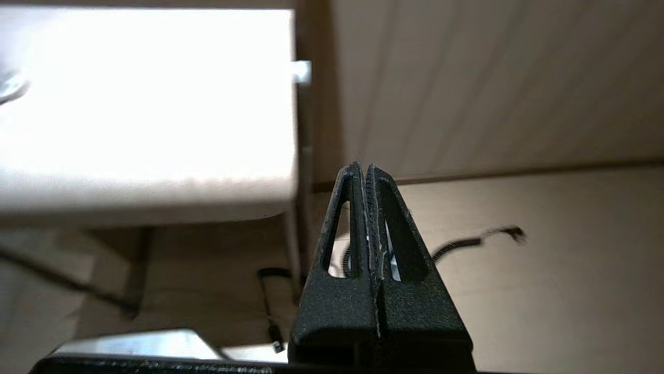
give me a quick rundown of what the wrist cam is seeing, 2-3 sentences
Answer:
A closed black two-finger gripper points into the scene from the bottom of the frame. To its left is a bright white flat surface with a rounded corner, and dark cables lie on the tan floor below and to the right. A paneled vertical surface fills the upper right.
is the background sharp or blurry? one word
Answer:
Blurry
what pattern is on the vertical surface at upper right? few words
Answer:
Faint parallel lines, like paneling
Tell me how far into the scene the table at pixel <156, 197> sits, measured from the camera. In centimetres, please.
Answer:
23.7 cm
